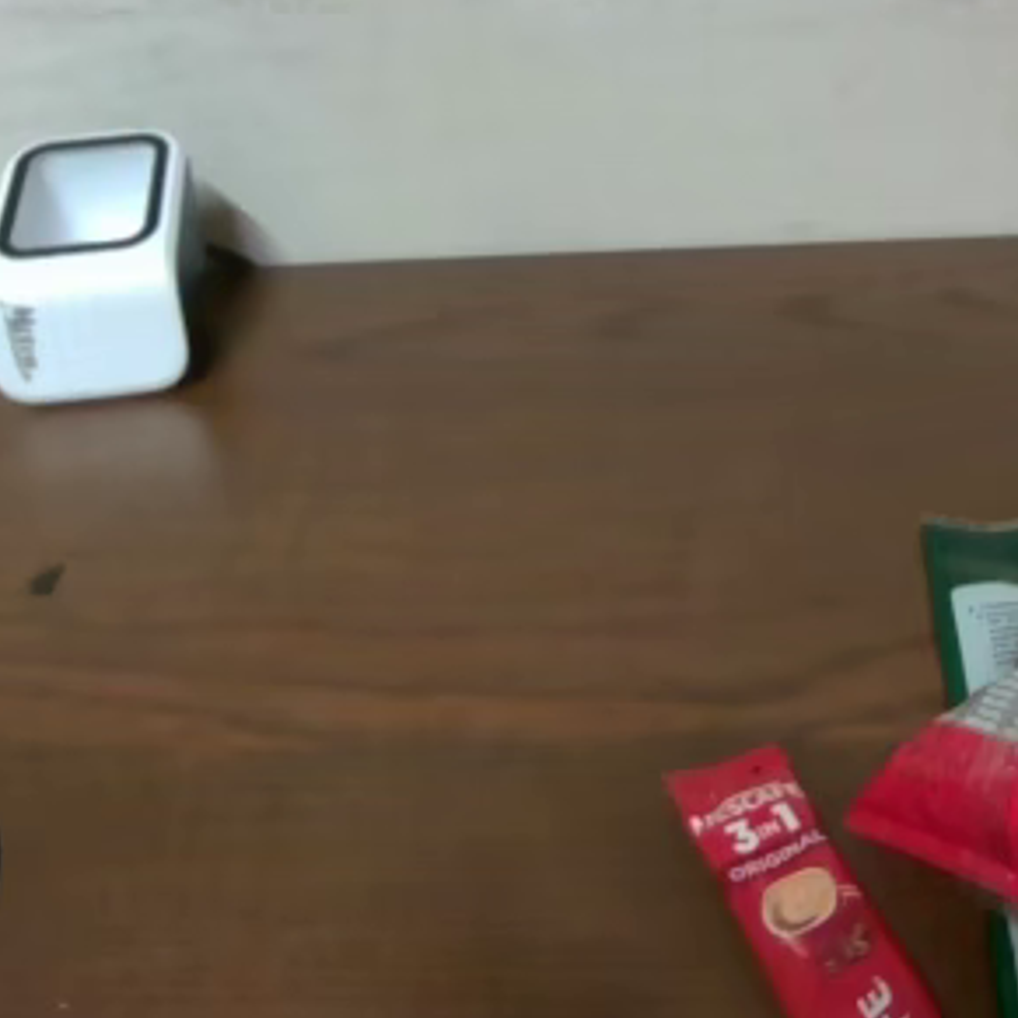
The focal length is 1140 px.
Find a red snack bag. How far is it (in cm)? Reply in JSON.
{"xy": [855, 998], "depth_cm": 23.9}
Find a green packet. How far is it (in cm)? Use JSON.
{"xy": [995, 564], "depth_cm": 36.9}
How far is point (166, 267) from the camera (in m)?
0.492
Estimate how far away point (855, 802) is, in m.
0.298
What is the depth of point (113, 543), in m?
0.419
